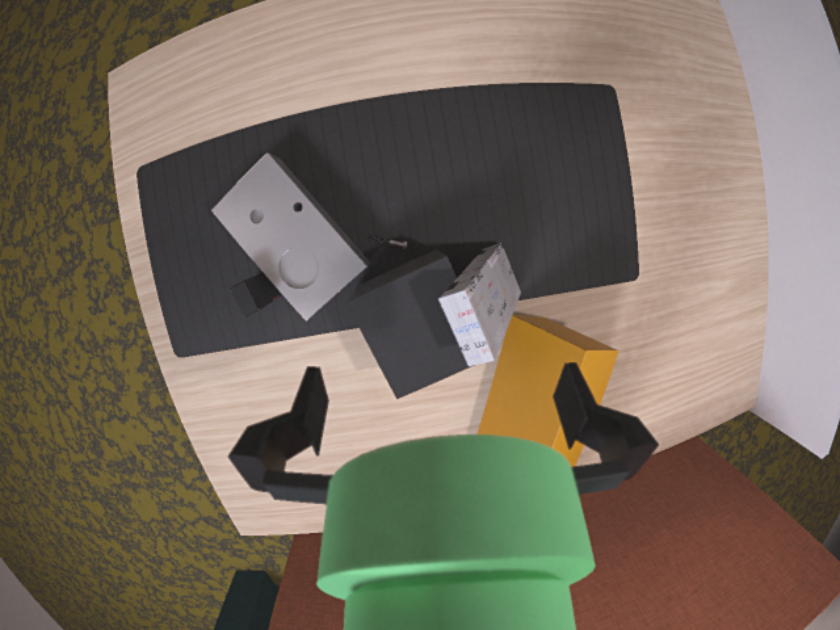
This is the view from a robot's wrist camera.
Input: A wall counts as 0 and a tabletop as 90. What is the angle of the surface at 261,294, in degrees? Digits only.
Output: 0
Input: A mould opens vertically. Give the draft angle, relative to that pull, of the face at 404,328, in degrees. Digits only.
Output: 90
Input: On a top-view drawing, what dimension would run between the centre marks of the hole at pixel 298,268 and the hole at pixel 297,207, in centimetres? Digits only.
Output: 5
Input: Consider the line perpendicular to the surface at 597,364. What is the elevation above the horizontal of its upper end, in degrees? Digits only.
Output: 67
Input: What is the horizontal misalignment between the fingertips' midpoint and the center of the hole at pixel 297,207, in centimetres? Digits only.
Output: 13
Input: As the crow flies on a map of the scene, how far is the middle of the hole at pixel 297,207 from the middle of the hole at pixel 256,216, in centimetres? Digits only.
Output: 4
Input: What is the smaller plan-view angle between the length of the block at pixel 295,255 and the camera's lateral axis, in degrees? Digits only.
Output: 50
